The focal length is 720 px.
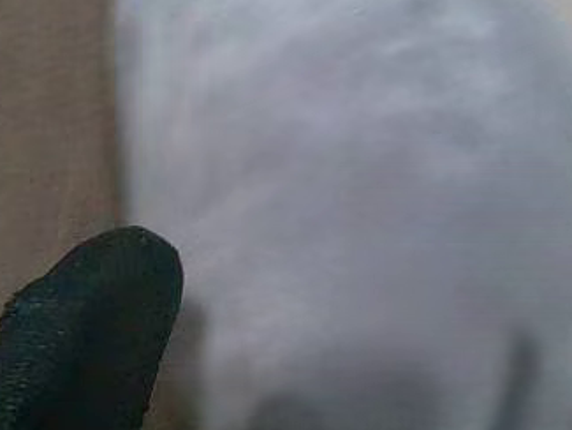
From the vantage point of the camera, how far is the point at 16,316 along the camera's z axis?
77mm

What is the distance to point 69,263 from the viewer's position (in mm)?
89

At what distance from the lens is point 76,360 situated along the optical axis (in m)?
0.072

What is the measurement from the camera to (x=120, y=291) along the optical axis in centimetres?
8.6

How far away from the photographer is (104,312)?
0.262 ft

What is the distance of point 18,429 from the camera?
64 mm

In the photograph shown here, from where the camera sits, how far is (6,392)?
6.6 centimetres

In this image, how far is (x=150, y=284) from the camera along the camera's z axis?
0.315 feet
